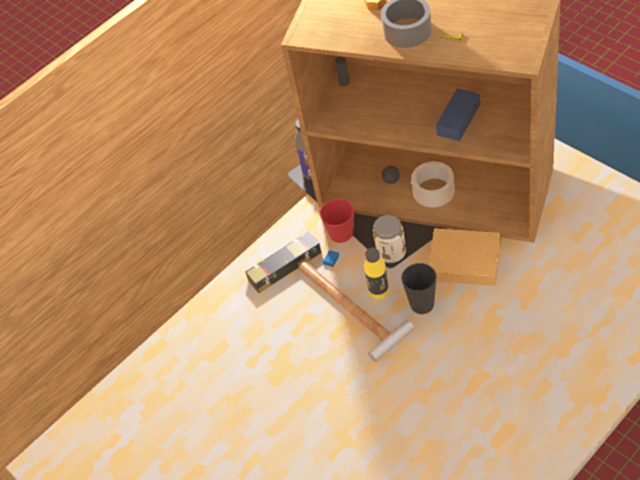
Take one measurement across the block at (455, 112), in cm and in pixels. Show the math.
Real size ≈ 5.8 cm
Edges: (446, 107), (470, 121)
Apparent size = √((470 − 446)² + (121 − 107)²) = 28 px
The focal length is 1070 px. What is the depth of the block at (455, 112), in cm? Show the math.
Depth = focal length × real size ÷ apparent size = 1070 × 5.8 ÷ 28 = 221.6 cm
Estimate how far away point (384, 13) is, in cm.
204.2
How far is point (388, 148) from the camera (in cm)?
256.3
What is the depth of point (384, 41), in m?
2.065
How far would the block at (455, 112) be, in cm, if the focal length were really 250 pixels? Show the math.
Depth = focal length × real size ÷ apparent size = 250 × 5.8 ÷ 28 = 51.8 cm
